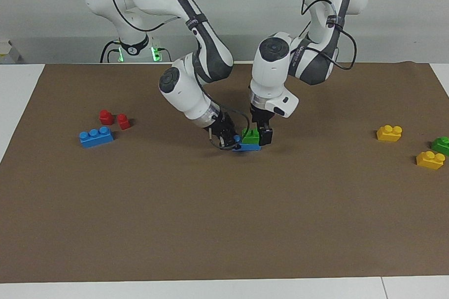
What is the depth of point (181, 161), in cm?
98.0
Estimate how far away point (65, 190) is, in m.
0.92
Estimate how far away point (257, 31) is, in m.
1.91
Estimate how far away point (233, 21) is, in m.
1.84
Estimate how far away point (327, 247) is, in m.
0.83
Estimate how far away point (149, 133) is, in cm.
104.1
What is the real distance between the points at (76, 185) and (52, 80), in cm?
48.5
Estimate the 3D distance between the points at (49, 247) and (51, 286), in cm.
10.1
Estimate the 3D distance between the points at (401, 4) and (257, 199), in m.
1.59
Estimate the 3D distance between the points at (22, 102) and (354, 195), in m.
1.19
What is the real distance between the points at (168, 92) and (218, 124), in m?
0.19
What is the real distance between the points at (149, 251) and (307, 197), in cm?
48.1
